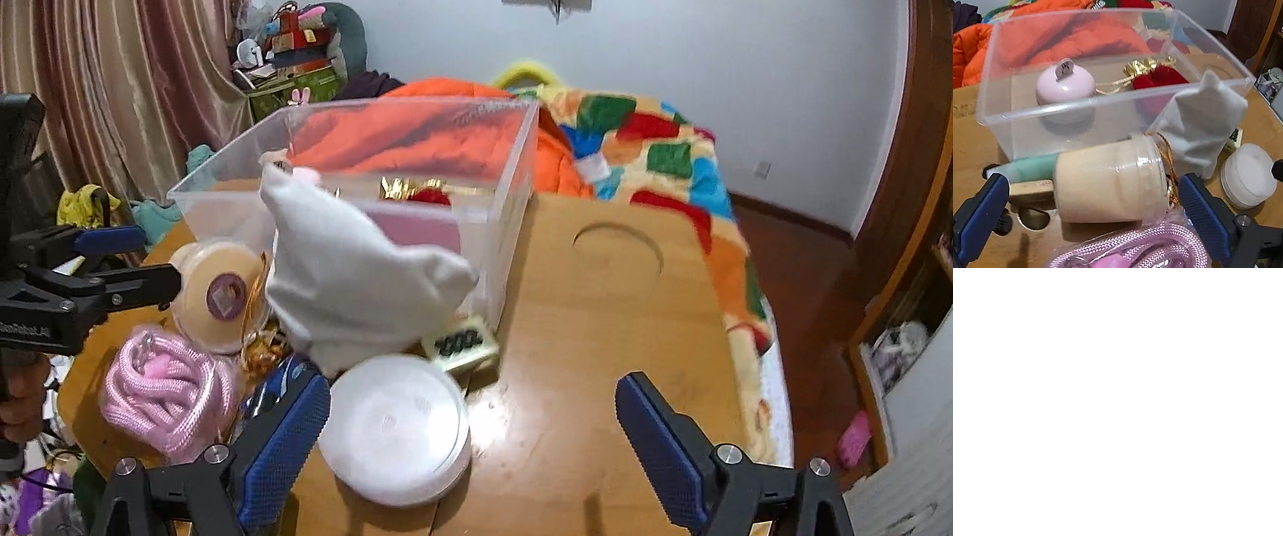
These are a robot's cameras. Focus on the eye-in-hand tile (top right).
What is the depth value of the orange jacket at column 1055, row 2? Answer in a sentence. Measured from the camera, the orange jacket at column 1055, row 2 is 34.1cm away.
how far between the orange jacket at column 1055, row 2 and the spot at pixel column 1006, row 67
Answer in a sentence. A straight line from the orange jacket at column 1055, row 2 to the spot at pixel column 1006, row 67 would be 21.9cm long.
I need to know: is the spot at pixel column 1103, row 154 over 5.7cm from the camera? (Y/N) Y
How far is the spot at pixel column 1013, row 41 from where the picture was taken? Answer in a sentence. Looking through the camera, the spot at pixel column 1013, row 41 is about 22.2cm away.
